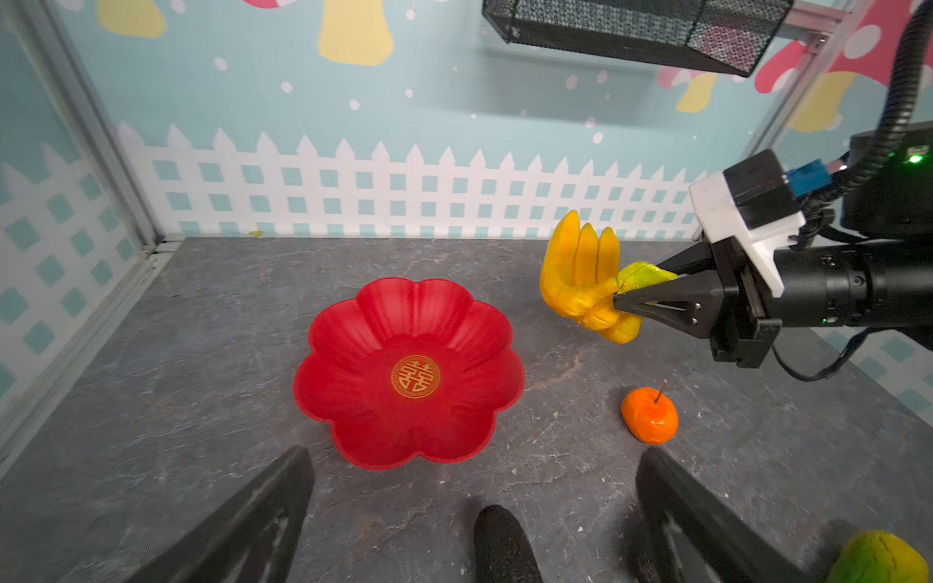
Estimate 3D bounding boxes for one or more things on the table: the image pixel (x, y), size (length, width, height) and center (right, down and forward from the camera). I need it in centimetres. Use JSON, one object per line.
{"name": "red flower-shaped plate", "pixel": [400, 370], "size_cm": [24.1, 23.3, 4.5], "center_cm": [-6.2, 8.4, 40.2]}

